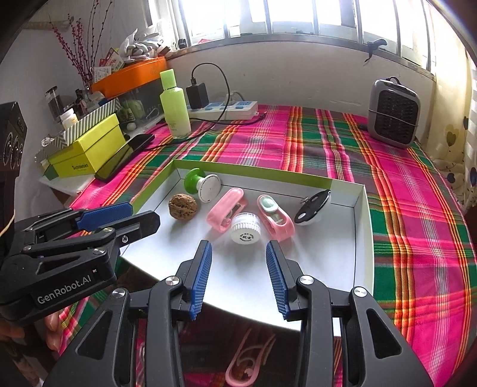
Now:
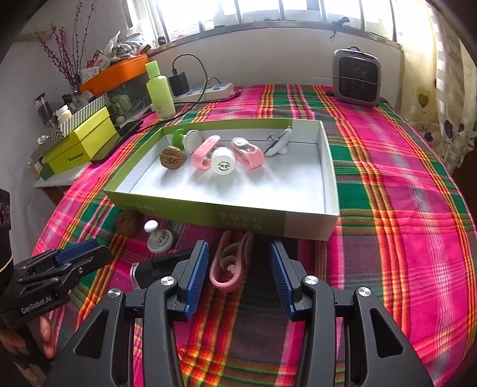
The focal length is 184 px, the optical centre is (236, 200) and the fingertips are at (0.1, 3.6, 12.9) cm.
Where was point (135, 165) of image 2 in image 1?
[140, 207]
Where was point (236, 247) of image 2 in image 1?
[258, 350]
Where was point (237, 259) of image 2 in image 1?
[256, 363]
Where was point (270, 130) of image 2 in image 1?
[304, 187]
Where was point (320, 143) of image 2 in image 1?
[359, 214]
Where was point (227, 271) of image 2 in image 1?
[243, 372]
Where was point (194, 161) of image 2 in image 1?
[210, 221]
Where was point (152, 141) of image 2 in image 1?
[162, 176]
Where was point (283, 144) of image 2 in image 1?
[320, 215]
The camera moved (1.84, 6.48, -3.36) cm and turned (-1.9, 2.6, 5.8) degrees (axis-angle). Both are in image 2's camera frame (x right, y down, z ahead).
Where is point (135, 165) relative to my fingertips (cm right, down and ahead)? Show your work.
Match in image 1: (140, 207)
Lens distortion: too large to triangulate
Depth by eye: about 22.5 cm
Right of the camera: about -14.2 cm
Down from the camera: about -4.8 cm
Offset = (right, down, depth) - fingertips = (-14.2, -4.8, 22.5) - (0.1, 3.6, 12.9) = (-14.3, -8.4, 9.6) cm
Is that point where the fingertips would close? no
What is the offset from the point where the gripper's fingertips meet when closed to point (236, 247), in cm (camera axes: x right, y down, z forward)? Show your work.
Match in image 1: (258, 350)
Lens distortion: too large to triangulate
Depth by eye: about 14.2 cm
Right of the camera: about 0.0 cm
Down from the camera: about 3.8 cm
Offset = (right, down, depth) - fingertips = (0.0, 3.8, 14.2) - (0.1, 3.6, 12.9) = (-0.1, 0.2, 1.3) cm
Is that point where the fingertips would close? maybe
